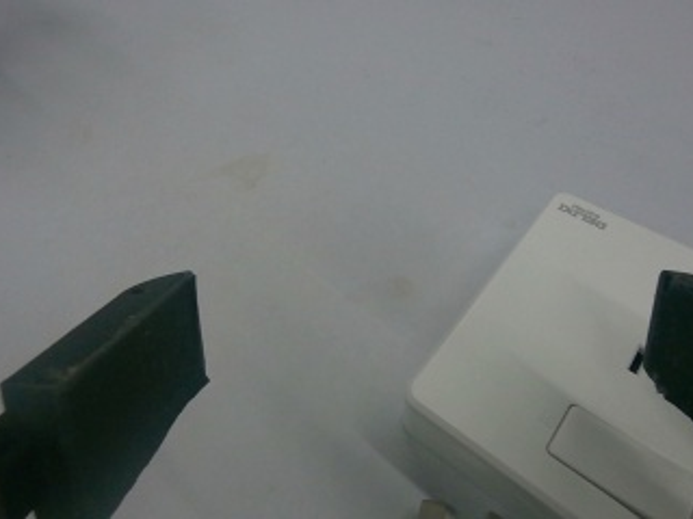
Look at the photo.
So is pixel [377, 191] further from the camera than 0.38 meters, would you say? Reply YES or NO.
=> NO
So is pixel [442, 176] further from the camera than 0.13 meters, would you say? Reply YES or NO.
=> YES
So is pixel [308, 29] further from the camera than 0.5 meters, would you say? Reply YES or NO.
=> NO
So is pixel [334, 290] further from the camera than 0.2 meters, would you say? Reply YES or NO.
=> NO
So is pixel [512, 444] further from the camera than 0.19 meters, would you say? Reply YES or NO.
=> NO
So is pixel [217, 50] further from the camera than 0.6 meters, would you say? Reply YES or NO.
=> NO
